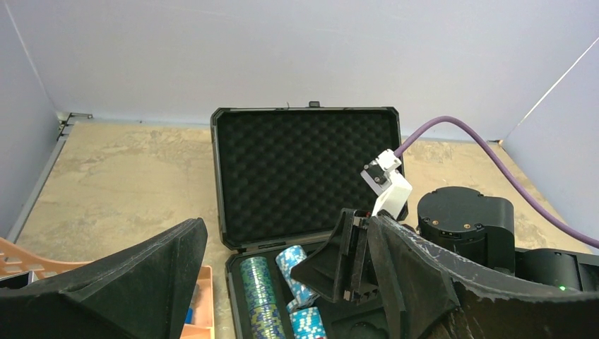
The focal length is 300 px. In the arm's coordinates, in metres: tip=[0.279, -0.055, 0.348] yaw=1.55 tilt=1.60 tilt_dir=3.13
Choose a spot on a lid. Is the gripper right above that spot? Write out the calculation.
Lid: at (294, 152)
Where the gripper would land: below the picture
Gap right in the picture ≈ 0.038 m
Gap up in the picture ≈ 0.288 m
Picture right, in the arm's axes = (cos(yaw), sin(yaw)) = (cos(1.55), sin(1.55)) = (0.021, 1.000)
Picture up, in the arm's axes = (-sin(yaw), cos(yaw)) = (-1.000, 0.021)
Move = gap right * picture right + gap up * picture up = 0.038 * (0.021, 1.000) + 0.288 * (-1.000, 0.021) = (-0.287, 0.044) m
Target = tip + move = (0.279, -0.055) + (-0.287, 0.044) = (-0.008, -0.011) m
Length of the move = sqrt((-0.287)^2 + 0.044^2) = 0.290 m
Lined up (within 0.02 m)? 0.290 >= 0.02, so no
